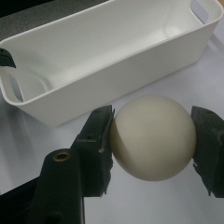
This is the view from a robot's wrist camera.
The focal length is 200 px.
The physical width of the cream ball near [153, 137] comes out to 37 mm.
